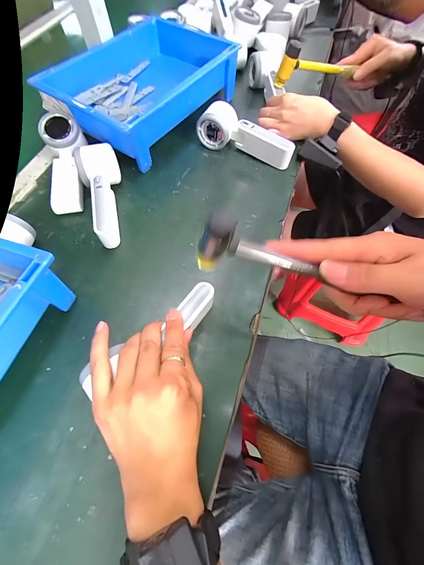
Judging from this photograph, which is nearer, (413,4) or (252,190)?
(252,190)

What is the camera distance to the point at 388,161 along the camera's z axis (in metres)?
0.408

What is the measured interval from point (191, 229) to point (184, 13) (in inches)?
27.58

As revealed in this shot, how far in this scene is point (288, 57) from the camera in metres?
0.435

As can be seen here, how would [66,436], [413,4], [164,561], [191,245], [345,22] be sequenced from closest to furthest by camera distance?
[164,561], [66,436], [191,245], [413,4], [345,22]

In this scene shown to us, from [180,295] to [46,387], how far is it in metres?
0.181

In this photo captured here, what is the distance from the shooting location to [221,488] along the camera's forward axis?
1.279ft

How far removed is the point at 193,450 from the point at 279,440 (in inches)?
13.76

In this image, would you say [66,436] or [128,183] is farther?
[128,183]

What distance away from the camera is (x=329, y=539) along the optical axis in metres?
0.323

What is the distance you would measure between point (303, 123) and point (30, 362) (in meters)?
0.530

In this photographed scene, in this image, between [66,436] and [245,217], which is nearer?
[66,436]

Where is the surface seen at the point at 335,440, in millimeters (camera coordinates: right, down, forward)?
(185, 237, 387)

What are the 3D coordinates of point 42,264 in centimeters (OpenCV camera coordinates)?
(-16.9, -1.8, 25.8)

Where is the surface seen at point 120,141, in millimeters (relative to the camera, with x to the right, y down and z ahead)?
(-142, -219, 399)

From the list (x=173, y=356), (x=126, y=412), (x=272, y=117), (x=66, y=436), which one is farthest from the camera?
(x=272, y=117)

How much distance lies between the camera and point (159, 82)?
0.532 metres

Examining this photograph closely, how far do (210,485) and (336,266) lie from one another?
23.3 centimetres

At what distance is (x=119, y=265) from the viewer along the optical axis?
0.356 meters

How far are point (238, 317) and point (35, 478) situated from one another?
262mm

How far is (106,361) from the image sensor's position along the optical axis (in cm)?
22.4

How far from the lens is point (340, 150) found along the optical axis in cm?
42.0

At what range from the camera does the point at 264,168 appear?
440mm
